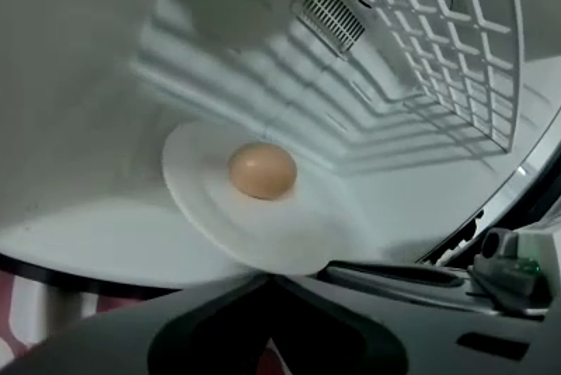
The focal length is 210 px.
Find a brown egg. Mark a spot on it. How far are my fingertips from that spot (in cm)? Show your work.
Where the fingertips would meet: pixel (284, 272), depth ≈ 11.0 cm
Brown egg: pixel (262, 170), depth ≈ 14.1 cm
Ahead = object depth - fingertip depth = 14.1 - 11.0 = 3.1 cm
Right of the fingertips ≈ -1.3 cm
Down from the fingertips ≈ -5.6 cm
Straight-line distance = √(ahead² + right² + down²) = √(3.1² + (-1.3)² + (-5.6)²) = 6.5 cm
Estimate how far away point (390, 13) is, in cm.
16.0
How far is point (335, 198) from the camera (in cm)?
28.8
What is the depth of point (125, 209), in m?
0.093
